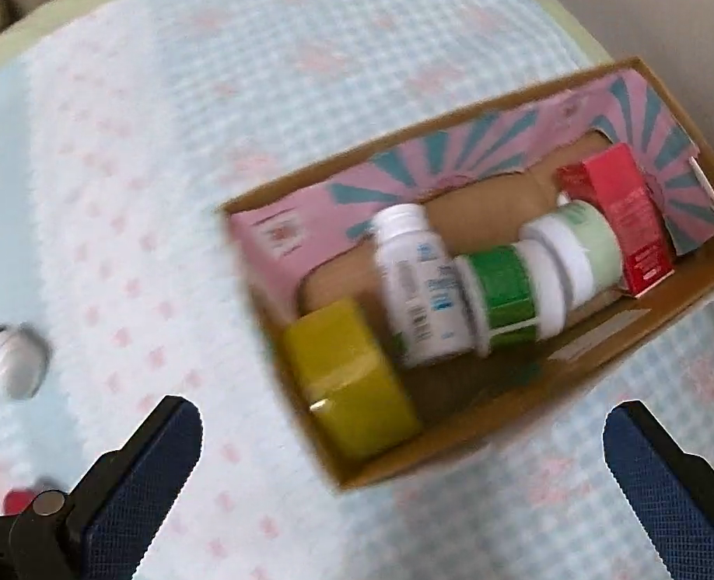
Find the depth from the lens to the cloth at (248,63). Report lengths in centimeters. roughly 45.7 centimeters
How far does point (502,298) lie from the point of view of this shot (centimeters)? roughly 27.3 centimeters
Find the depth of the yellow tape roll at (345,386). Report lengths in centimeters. roughly 24.6 centimeters
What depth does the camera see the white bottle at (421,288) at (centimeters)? roughly 29.9 centimeters
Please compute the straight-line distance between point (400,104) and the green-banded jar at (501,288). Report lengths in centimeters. roughly 23.1 centimeters
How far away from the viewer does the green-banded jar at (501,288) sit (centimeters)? roughly 27.4 centimeters
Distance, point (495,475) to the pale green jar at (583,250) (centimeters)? roughly 17.2 centimeters
